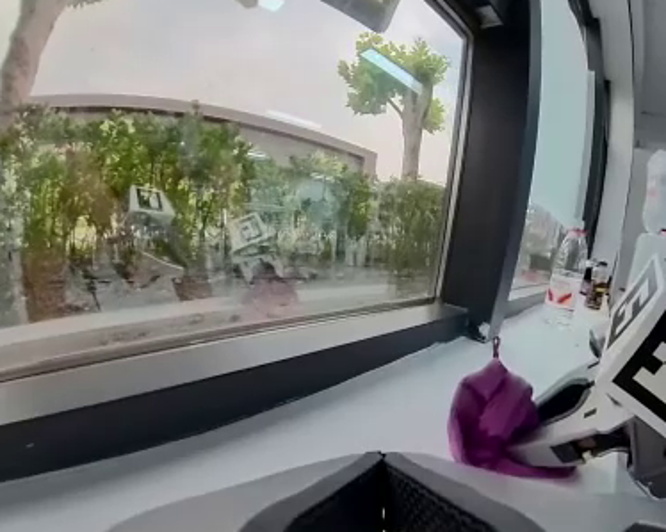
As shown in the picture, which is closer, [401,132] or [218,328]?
[218,328]

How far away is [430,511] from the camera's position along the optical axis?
5.6 centimetres

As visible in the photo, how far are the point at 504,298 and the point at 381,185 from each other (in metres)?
0.306

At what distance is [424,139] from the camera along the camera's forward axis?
0.452 meters

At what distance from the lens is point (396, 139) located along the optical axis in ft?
1.367

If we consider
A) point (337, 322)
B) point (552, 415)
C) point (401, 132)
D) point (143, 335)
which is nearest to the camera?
point (552, 415)

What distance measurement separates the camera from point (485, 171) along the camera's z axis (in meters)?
0.444

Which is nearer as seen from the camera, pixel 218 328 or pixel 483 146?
pixel 218 328

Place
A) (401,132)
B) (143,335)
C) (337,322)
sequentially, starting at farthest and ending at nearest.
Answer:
(401,132)
(337,322)
(143,335)

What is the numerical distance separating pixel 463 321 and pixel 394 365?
0.204 m

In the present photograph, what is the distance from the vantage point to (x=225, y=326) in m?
0.298

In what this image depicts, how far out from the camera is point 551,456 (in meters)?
0.125

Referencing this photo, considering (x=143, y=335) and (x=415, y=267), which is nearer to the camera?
(x=143, y=335)

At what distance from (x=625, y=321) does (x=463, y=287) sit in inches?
15.03

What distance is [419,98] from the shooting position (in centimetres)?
43.0

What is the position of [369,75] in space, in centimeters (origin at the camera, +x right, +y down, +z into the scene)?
(4.4, -28.1, 36.7)

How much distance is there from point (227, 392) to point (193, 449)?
0.183 ft

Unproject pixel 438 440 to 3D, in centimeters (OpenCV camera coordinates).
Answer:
(9.6, 16.2, 20.3)

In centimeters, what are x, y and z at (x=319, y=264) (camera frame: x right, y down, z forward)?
(-1.8, -0.3, 37.0)

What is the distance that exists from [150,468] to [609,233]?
3222 millimetres

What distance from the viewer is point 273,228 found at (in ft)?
1.076

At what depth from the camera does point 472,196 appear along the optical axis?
463 millimetres

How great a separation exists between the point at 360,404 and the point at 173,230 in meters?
0.263
